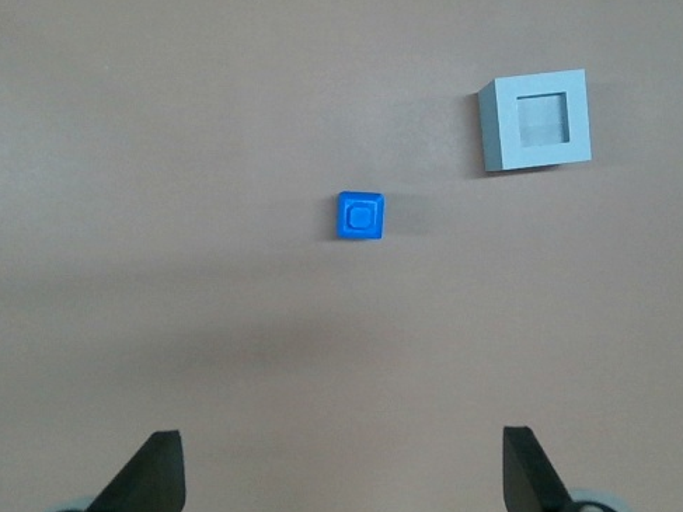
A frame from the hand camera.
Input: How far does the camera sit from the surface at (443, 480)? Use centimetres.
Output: 65.3 cm
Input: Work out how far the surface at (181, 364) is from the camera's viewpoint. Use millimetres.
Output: 647 mm
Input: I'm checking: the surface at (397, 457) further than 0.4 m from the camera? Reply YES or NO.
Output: YES
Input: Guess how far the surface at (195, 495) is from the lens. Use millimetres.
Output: 665 mm
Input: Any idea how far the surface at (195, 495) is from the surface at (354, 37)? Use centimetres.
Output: 56.7 cm
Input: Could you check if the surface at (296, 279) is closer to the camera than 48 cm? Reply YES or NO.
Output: NO
